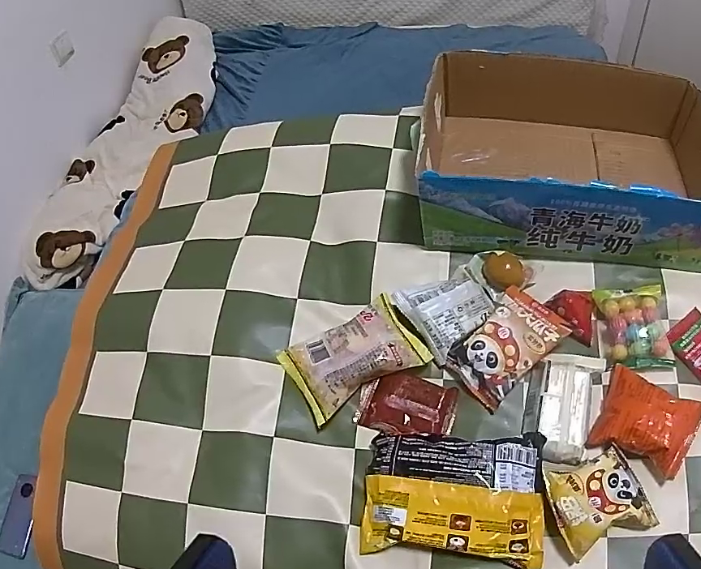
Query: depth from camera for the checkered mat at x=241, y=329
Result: The depth is 520 mm.
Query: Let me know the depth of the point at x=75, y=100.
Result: Around 1213 mm.
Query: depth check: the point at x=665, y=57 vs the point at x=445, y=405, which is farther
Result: The point at x=665, y=57 is further.
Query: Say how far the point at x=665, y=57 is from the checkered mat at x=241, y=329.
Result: My estimate is 2157 mm.
